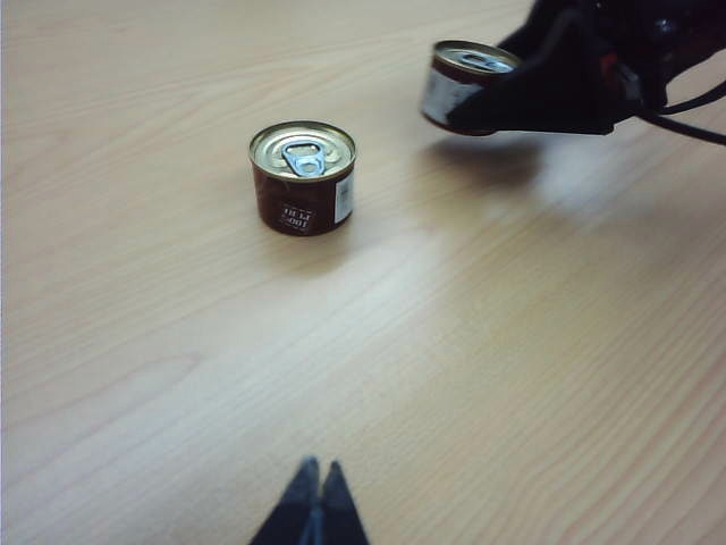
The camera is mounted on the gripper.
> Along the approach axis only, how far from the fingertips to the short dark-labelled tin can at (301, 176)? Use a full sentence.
Projected onto the approach axis, the distance from the fingertips to the short dark-labelled tin can at (301, 176) comes to 17.5 centimetres.
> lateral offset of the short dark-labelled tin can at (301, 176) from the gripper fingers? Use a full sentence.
The lateral offset of the short dark-labelled tin can at (301, 176) from the gripper fingertips is 2.7 centimetres to the left.
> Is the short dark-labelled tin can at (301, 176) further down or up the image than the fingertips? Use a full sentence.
In the image, the short dark-labelled tin can at (301, 176) appears further up.
